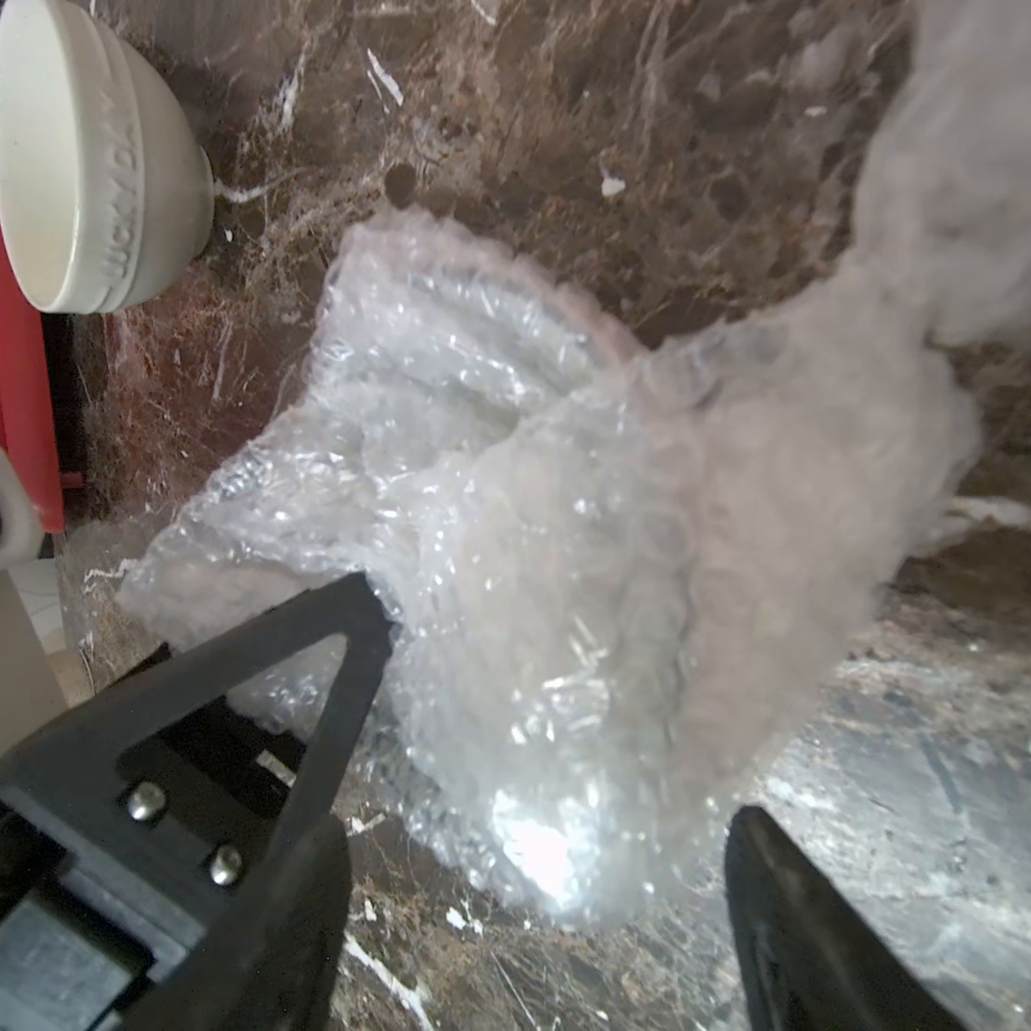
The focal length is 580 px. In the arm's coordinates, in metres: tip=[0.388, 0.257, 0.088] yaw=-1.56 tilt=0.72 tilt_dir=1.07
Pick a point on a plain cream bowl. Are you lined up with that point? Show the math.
Plain cream bowl: at (101, 166)
Going straight down, the gripper lands at: (712, 684)
Gap right in the image: about -0.215 m
Gap up in the image: about 0.153 m
Image right, in the arm's axes = (cos(yaw), sin(yaw)) = (cos(-1.56), sin(-1.56)) = (0.011, -1.000)
Image up, in the arm's axes = (-sin(yaw), cos(yaw)) = (1.000, 0.011)
Move = gap right * image right + gap up * image up = -0.215 * (0.011, -1.000) + 0.153 * (1.000, 0.011) = (0.151, 0.217) m
Goal = tip + move = (0.388, 0.257) + (0.151, 0.217) = (0.539, 0.474) m
Length of the move = sqrt(0.151^2 + 0.217^2) = 0.264 m
Lined up (within 0.02 m)? 0.264 >= 0.02, so no
